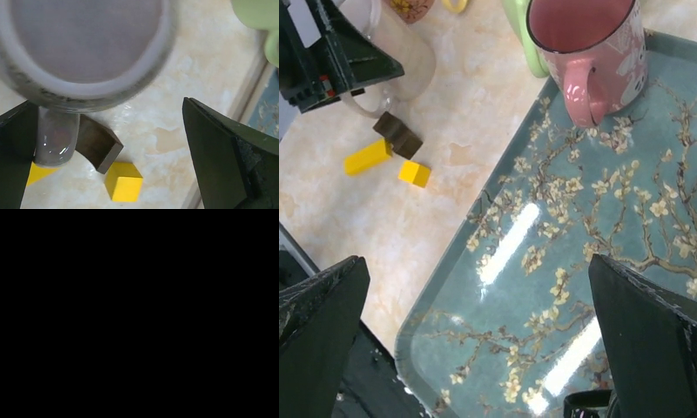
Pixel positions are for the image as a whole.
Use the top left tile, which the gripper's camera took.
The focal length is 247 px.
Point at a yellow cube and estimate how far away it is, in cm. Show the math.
Pixel: (124, 181)
Opposite edges: (104, 181), (142, 183)
Size in pixels = √((142 - 104)² + (183 - 181)²) = 38 px
Physical size ≈ 3.6 cm
Distance = focal length × physical size / size in pixels = 247 × 3.6 / 38 = 23.4 cm
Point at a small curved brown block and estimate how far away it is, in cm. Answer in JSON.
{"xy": [97, 147], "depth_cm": 20.0}
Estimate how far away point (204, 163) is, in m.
0.115
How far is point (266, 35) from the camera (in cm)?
26.3
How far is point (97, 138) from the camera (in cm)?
20.0
